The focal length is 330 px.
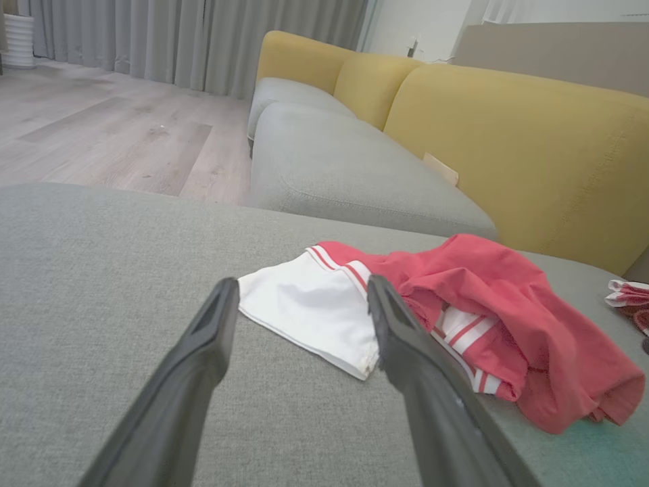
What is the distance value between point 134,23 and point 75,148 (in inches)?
94.32

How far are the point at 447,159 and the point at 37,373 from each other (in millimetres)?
1179

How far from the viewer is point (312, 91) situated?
7.390 ft

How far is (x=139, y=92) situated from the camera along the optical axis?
2618 mm

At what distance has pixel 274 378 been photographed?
0.217 metres

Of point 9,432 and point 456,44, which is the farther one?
point 456,44

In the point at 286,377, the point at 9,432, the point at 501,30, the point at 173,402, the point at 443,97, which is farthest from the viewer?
the point at 501,30

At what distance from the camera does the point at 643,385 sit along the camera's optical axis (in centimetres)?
24.8

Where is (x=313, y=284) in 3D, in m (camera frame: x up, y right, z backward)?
(-0.036, -0.010, -0.287)

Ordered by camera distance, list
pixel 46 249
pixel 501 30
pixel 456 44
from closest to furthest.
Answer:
pixel 46 249 → pixel 501 30 → pixel 456 44

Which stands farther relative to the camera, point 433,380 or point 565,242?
point 565,242

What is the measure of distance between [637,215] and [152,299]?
0.948 m

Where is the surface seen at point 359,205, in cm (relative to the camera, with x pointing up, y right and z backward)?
(7.7, 7.0, -69.4)

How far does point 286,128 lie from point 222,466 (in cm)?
103.1

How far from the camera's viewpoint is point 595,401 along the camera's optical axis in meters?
0.245

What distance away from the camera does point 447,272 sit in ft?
0.894

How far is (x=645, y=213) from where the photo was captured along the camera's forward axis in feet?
2.398

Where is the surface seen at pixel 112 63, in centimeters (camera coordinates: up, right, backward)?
(176.8, -207.5, -309.7)

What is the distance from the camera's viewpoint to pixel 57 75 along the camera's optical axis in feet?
8.059

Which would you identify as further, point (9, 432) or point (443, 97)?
point (443, 97)

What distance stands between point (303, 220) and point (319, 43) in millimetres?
2723

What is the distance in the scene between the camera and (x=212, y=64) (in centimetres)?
329.5

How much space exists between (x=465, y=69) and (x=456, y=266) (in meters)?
1.224
